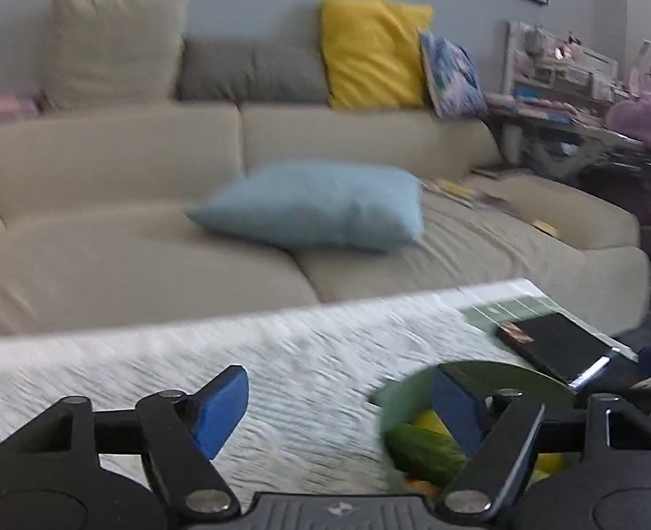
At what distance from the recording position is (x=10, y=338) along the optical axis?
1.624 ft

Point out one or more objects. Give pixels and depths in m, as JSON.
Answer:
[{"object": "cucumber", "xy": [423, 450], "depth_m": 0.292}, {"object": "bowl", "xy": [503, 376], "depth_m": 0.379}]

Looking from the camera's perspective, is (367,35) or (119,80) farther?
(367,35)

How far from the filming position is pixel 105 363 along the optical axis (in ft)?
1.569

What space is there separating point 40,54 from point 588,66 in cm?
221.9

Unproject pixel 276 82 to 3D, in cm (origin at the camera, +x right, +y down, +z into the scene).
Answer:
(-15.7, -57.3, 129.6)

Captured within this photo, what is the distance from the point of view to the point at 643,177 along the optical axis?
1.273 meters

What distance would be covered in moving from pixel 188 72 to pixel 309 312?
979mm

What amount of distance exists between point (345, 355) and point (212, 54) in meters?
1.113

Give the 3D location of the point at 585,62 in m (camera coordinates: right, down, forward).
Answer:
(1.205, -0.947, 1.632)

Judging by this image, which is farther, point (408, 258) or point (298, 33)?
point (298, 33)

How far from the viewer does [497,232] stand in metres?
0.992

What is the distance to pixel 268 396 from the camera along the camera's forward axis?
455 mm

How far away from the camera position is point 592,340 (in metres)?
0.544

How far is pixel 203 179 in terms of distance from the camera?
1228 millimetres

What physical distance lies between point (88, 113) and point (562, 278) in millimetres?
1350

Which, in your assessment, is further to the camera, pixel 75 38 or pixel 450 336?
pixel 75 38

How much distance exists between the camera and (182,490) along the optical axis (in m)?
0.063
